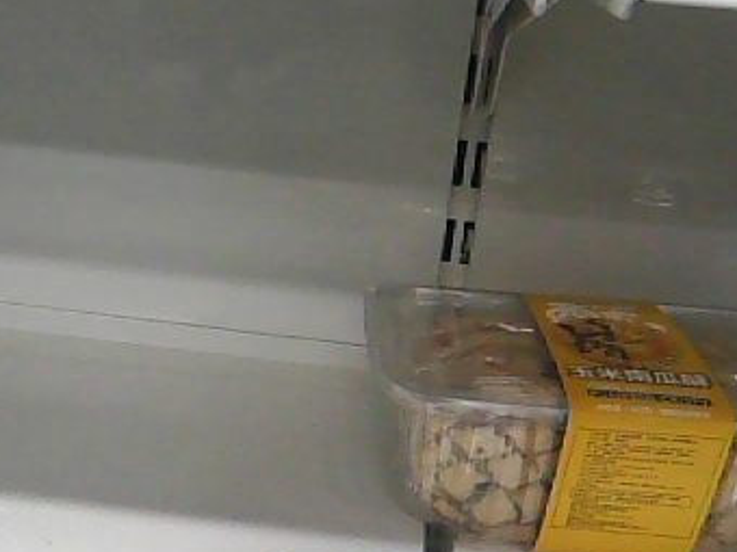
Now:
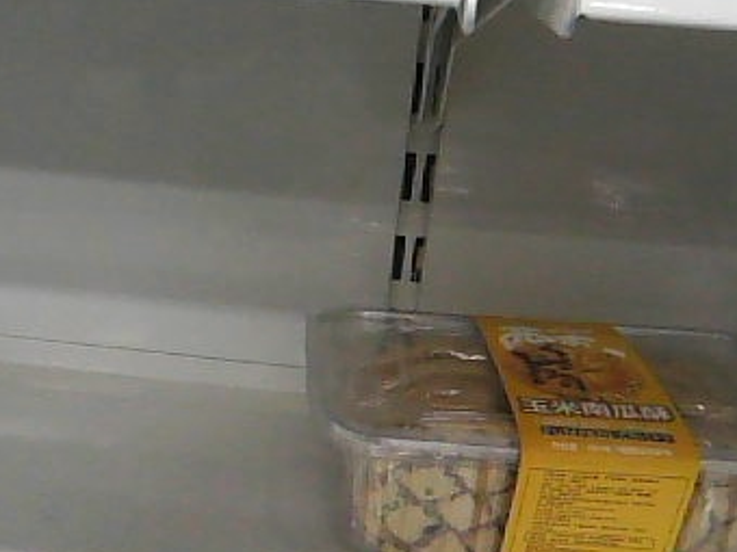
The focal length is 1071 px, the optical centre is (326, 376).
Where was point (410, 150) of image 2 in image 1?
[462, 138]
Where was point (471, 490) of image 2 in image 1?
[520, 449]
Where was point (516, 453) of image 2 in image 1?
[564, 414]
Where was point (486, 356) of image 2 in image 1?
[534, 328]
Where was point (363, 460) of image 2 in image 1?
[419, 419]
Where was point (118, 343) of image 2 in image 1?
[182, 318]
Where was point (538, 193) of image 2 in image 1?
[584, 179]
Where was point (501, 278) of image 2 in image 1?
[547, 260]
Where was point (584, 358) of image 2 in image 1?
[627, 331]
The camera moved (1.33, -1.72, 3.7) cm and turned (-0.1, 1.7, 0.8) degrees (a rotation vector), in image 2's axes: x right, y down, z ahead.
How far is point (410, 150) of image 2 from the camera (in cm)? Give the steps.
Same point in image 1: (462, 138)
Lens distortion: small
With the camera's turn undone = (462, 138) rotated by (0.1, -1.7, -0.8) degrees = (427, 135)
Disparity in x = 427 - 410 = 17 px
Pixels from centre = 427 - 326 = 101 px
Depth = (focal length * move right - pixels from centre * move ahead) / disparity = (1071 * 1.33 - 101 * 3.7) / 17 = (1424.43 - 373.7) / 17 = 1050.73 / 17 = 61.8 cm
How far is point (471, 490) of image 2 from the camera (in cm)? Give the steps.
Same point in image 1: (520, 449)
Lens distortion: small
With the camera's turn undone = (520, 449) rotated by (0.1, -1.7, -0.8) degrees = (488, 444)
Disparity in y = 444 - 490 = -46 px
Pixels from centre = 444 - 376 = 68 px
Depth = (focal length * move down - pixels from centre * move ahead) / disparity = (1071 * (-1.72) - 68 * 3.7) / (-46) = (-1842.12 - 251.6) / (-46) = -2093.72 / (-46) = 45.5 cm
